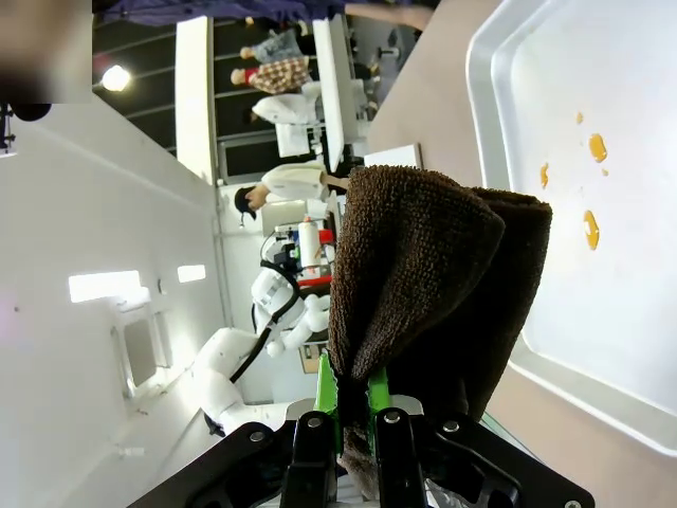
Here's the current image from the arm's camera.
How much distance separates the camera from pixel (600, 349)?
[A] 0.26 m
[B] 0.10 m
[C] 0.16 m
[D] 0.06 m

A

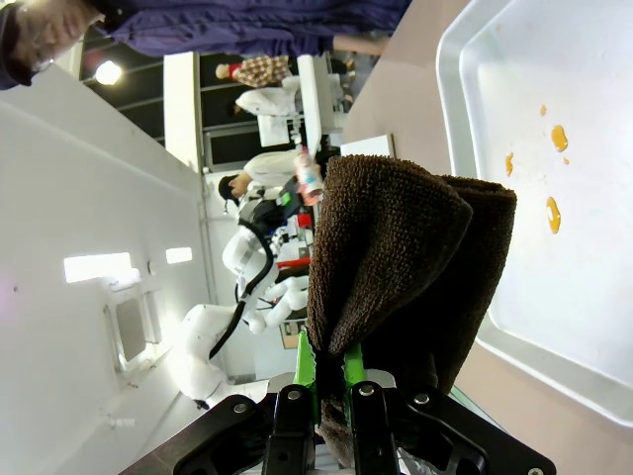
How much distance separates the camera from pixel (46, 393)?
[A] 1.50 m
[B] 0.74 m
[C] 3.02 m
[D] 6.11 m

A

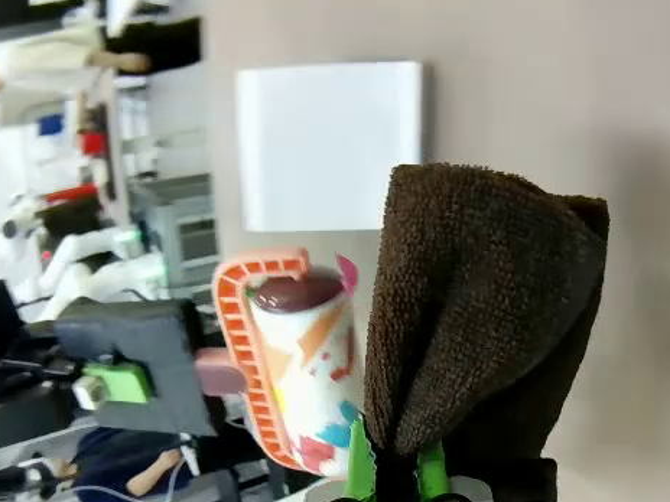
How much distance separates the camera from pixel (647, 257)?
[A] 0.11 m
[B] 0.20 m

B

